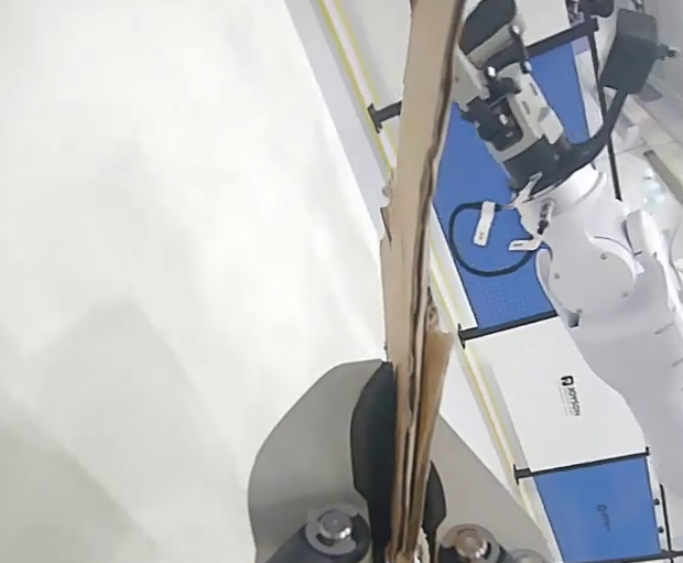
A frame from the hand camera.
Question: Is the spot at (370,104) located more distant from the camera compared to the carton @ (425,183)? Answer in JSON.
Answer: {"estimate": true}

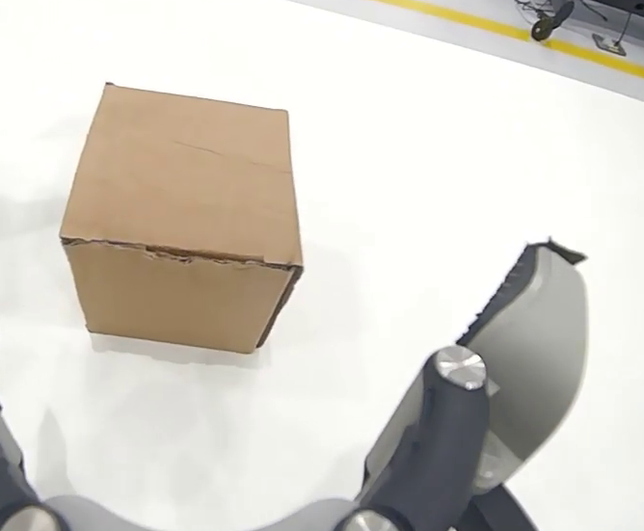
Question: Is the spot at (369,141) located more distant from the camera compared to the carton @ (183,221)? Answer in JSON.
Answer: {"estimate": true}

